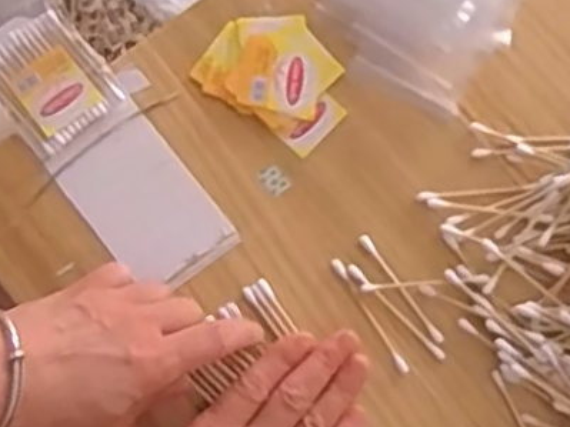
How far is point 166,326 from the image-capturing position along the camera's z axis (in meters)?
0.459

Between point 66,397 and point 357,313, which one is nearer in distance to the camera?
point 66,397

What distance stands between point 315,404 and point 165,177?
14.7 centimetres

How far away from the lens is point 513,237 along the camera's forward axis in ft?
1.693

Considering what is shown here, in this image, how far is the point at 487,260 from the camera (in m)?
0.514

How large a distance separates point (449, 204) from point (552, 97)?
8.7cm

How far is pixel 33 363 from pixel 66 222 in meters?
0.113

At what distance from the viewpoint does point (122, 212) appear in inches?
20.16

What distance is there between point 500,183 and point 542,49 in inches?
3.24

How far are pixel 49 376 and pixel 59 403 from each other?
0.043 feet

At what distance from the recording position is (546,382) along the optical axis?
0.498m

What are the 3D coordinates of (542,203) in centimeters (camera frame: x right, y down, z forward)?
(13.8, -0.5, 51.6)

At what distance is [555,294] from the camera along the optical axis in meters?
0.509

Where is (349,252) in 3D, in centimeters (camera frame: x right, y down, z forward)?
(3.4, 2.1, 51.2)

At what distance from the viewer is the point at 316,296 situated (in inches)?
19.91

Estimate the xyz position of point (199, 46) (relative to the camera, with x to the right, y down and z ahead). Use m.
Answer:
(-0.050, -0.096, 0.535)

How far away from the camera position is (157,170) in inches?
20.40

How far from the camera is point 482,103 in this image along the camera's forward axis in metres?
0.532

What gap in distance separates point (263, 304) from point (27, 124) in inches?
6.45

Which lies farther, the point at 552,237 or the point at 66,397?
the point at 552,237
